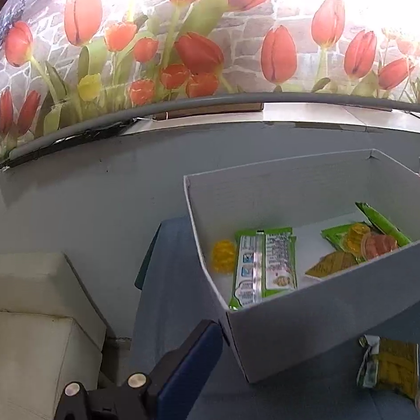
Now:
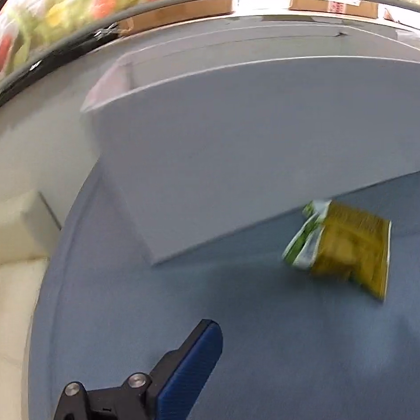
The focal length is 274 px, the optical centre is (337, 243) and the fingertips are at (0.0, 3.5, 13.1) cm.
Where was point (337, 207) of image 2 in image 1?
[384, 342]
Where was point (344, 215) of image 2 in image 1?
[389, 347]
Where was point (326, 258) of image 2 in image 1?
[382, 382]
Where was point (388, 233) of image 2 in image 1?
[417, 353]
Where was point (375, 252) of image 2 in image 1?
[410, 370]
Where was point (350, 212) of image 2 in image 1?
[393, 344]
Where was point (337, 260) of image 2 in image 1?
[389, 383]
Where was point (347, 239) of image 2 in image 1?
[393, 365]
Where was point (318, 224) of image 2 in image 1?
[374, 357]
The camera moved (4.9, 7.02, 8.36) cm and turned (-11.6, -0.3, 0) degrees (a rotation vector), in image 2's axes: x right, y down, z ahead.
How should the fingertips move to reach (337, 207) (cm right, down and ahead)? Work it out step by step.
Match in image 1: (384, 342)
Lens distortion: too large to triangulate
Depth by eye ≈ 18.8 cm
Right of the camera = (x - centre x) * depth / focal length = (337 - 337) * 18.8 / 274 = 0.0 cm
Down from the camera = (y - centre y) * depth / focal length = (207 - 243) * 18.8 / 274 = -2.5 cm
Offset = (right, down, depth) - fingertips = (0.0, -2.5, 18.8) - (0.0, 3.5, 13.1) = (0.0, -6.0, 5.7) cm
Between the fingers? no
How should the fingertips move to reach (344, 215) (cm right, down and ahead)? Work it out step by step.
Match in image 1: (389, 347)
Lens distortion: too large to triangulate
Depth by eye ≈ 18.6 cm
Right of the camera = (x - centre x) * depth / focal length = (344 - 337) * 18.6 / 274 = 0.5 cm
Down from the camera = (y - centre y) * depth / focal length = (215 - 243) * 18.6 / 274 = -1.9 cm
Offset = (right, down, depth) - fingertips = (0.5, -1.9, 18.6) - (0.0, 3.5, 13.1) = (0.5, -5.4, 5.5) cm
Between the fingers? no
